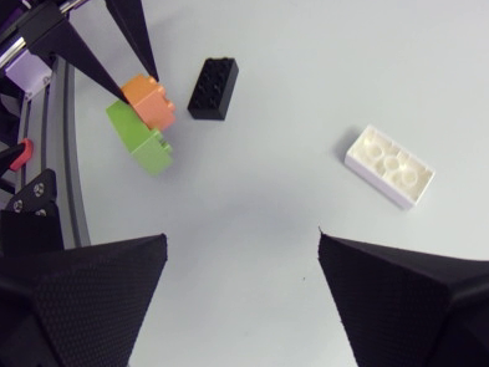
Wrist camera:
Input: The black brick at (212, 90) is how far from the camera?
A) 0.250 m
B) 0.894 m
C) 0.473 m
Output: A
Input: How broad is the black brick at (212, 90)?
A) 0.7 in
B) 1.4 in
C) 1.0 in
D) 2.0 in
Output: B
